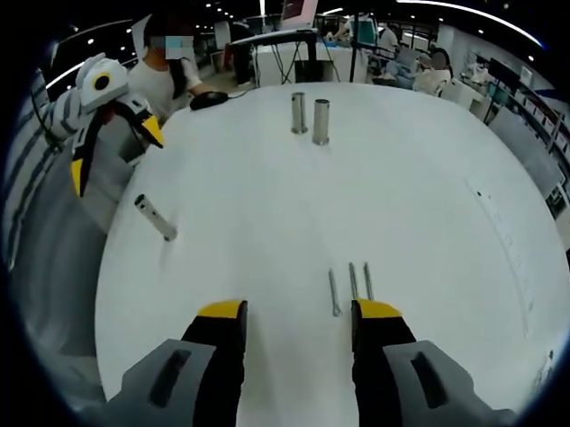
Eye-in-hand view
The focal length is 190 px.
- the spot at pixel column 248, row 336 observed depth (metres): 0.125
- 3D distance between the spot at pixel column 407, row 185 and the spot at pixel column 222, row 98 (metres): 0.457
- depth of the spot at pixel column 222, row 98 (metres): 0.408
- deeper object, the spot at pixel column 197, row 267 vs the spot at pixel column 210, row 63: spot at pixel column 210, row 63
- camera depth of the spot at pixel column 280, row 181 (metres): 0.219
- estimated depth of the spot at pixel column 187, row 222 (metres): 0.195
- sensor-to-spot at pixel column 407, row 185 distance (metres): 0.203
